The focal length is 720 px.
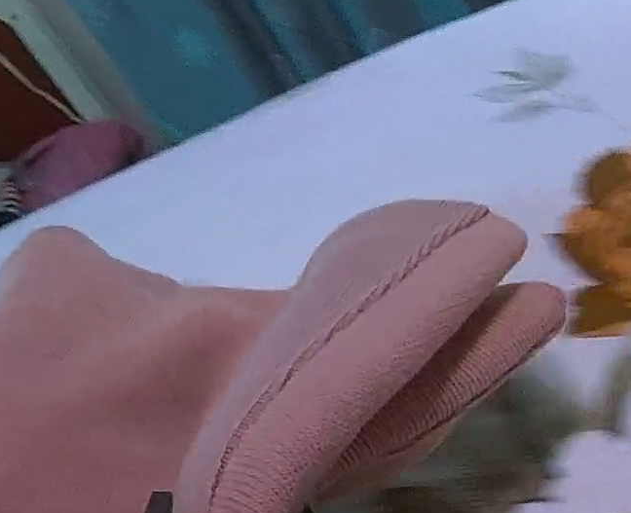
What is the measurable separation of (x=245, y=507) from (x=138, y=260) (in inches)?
14.33

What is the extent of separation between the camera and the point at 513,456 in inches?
8.90

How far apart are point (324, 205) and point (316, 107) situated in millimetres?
111

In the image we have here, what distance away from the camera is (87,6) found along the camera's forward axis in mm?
1271

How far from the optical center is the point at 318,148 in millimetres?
439

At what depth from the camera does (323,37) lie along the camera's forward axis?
129.5cm

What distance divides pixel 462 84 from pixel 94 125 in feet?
3.980

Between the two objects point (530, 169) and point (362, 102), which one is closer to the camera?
point (530, 169)

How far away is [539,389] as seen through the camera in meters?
0.240

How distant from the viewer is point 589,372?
234mm

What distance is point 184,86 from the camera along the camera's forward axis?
135.7 cm

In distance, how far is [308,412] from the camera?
10.9 cm

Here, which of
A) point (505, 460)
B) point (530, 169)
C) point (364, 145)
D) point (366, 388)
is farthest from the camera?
point (364, 145)

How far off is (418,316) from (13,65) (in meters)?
1.499

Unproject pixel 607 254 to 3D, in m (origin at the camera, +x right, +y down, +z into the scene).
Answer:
(0.119, -0.003, 0.279)

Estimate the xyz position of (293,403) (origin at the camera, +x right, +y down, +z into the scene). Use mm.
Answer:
(-3, 23, 110)

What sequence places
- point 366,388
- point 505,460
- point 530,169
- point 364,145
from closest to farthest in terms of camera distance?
point 366,388, point 505,460, point 530,169, point 364,145

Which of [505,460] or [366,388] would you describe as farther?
[505,460]

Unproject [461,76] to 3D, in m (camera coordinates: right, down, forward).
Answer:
(0.088, -0.108, 0.417)

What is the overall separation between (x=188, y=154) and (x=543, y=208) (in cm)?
29.3

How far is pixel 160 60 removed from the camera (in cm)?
133.1

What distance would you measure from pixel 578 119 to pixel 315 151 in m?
0.163
